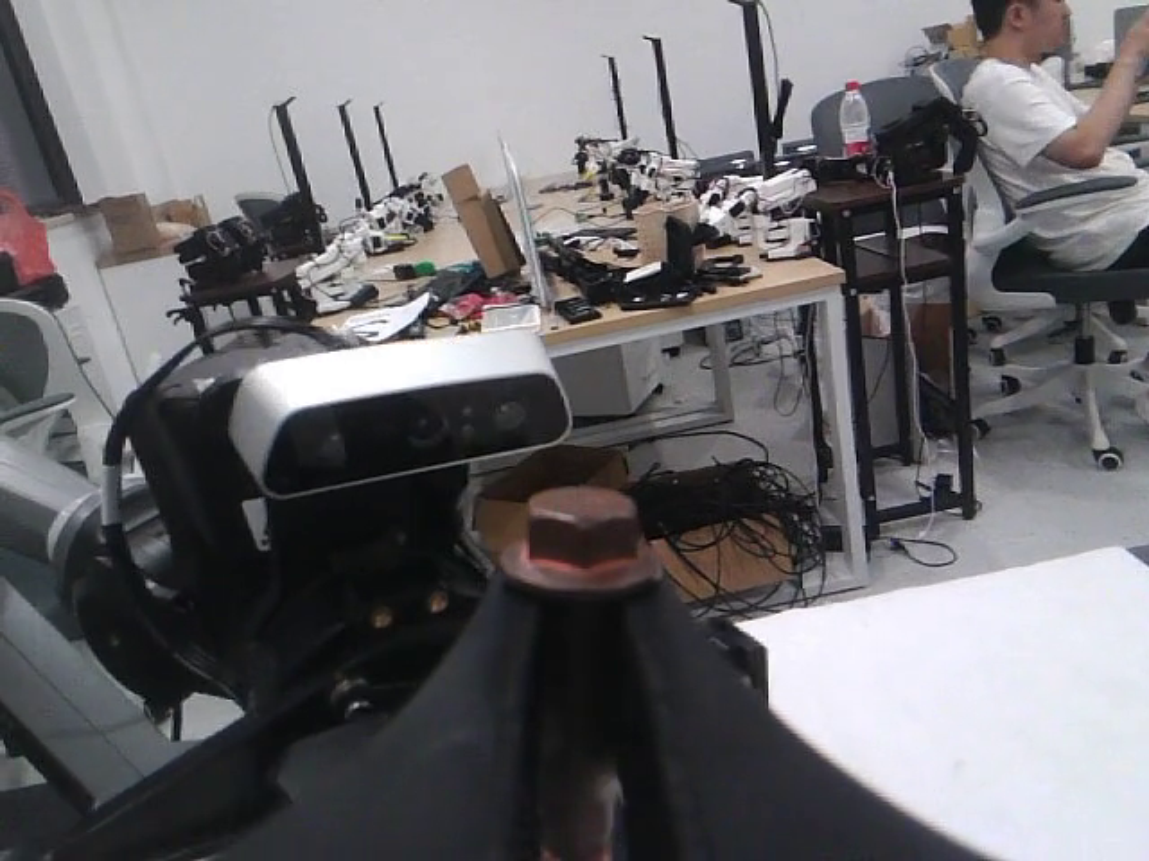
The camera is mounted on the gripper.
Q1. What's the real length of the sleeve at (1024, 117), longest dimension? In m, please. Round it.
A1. about 0.22 meters

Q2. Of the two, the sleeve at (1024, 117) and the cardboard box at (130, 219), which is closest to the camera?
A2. the sleeve

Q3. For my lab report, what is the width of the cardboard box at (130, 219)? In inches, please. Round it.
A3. about 8 inches

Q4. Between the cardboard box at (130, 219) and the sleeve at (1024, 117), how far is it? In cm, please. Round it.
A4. about 341 centimeters

